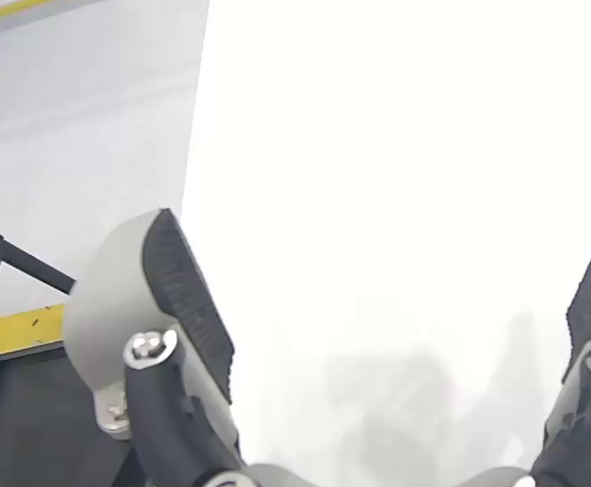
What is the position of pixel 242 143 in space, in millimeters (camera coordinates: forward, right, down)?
(264, -32, -60)

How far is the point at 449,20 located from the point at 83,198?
1.185 metres

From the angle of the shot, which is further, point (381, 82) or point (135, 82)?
point (135, 82)

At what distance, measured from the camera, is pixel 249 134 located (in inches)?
10.48

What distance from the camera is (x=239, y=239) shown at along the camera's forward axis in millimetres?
229

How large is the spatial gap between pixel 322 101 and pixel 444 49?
88 mm

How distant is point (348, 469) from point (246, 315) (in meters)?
0.080

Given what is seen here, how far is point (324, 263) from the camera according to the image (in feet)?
0.684

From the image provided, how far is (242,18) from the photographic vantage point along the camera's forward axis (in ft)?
1.106

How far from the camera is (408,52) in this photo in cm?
26.6

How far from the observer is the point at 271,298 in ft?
0.680

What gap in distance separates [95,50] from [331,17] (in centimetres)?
158.6

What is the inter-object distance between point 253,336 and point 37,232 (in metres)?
1.222

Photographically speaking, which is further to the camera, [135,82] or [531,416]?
[135,82]

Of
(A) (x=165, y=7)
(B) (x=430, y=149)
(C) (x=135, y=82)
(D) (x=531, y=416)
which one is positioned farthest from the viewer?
(A) (x=165, y=7)

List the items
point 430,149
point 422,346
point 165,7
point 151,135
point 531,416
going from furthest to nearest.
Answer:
point 165,7
point 151,135
point 430,149
point 422,346
point 531,416

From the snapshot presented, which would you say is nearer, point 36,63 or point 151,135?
point 151,135

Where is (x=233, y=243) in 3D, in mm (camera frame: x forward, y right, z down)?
(229, -31, 0)

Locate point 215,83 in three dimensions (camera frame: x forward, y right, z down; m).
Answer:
(0.301, -0.055, -0.110)

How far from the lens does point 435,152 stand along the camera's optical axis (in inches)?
8.72

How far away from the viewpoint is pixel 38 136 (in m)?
1.445

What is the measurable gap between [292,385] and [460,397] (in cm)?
6.9

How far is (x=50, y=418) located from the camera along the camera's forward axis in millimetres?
789
